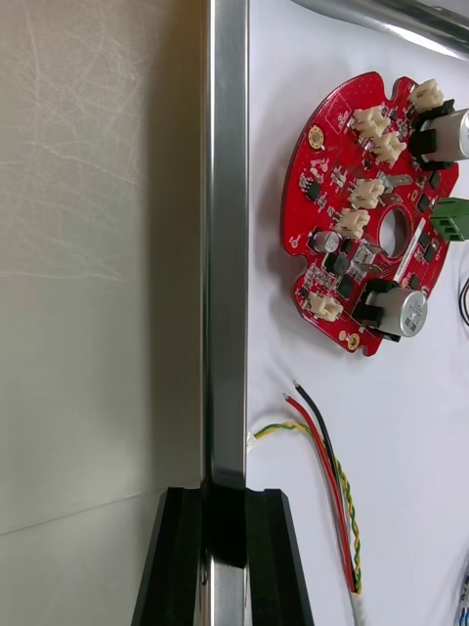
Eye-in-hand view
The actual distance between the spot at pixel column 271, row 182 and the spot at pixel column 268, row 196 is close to 0.5 cm.
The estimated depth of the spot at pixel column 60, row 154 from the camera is 10.5 cm.
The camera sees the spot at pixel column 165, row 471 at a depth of 12.5 cm.
